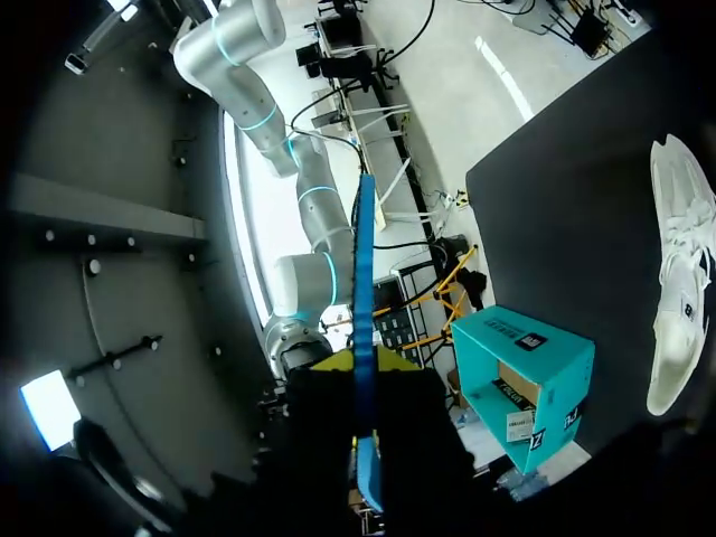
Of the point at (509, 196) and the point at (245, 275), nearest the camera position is the point at (509, 196).
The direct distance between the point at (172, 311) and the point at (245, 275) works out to 4 feet.
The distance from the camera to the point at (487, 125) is 4 feet.
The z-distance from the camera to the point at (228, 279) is 10 feet.
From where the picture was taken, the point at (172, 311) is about 7 feet away.
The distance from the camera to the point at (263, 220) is 10 feet.
